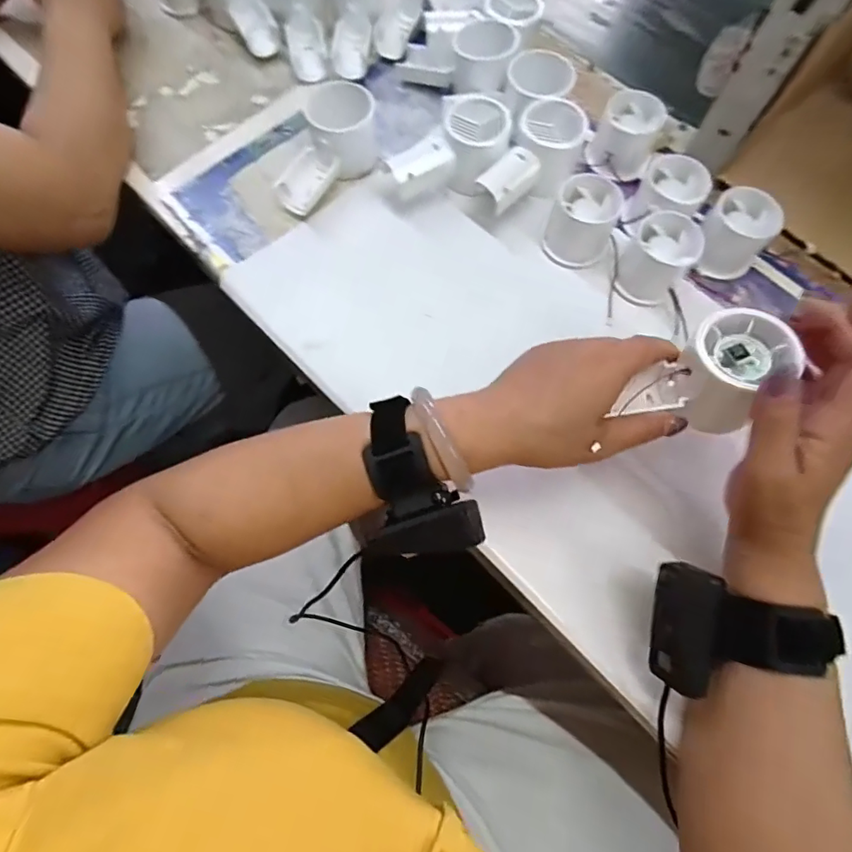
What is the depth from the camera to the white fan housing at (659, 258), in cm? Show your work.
Opposite edges: (686, 215), (630, 302)
True span across the view ≈ 8.3 cm
Span in the image = √((686 - 630)² + (302 - 215)²) = 103 px
Focal length ≈ 500 px
Distance from the camera = focal length × true span / span in the image = 500 × 8.3 / 103 = 40.3 cm
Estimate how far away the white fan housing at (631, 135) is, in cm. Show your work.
Opposite edges: (646, 92), (608, 176)
True span across the view ≈ 8.3 cm
Span in the image = √((646 - 608)² + (176 - 92)²) = 92 px
Distance from the camera = focal length × true span / span in the image = 500 × 8.3 / 92 = 45.1 cm
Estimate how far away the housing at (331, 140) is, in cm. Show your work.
Opposite edges: (354, 82), (305, 217)
True span across the view ≈ 12.6 cm
Span in the image = √((354 - 305)² + (217 - 82)²) = 144 px
Distance from the camera = focal length × true span / span in the image = 500 × 12.6 / 144 = 43.8 cm
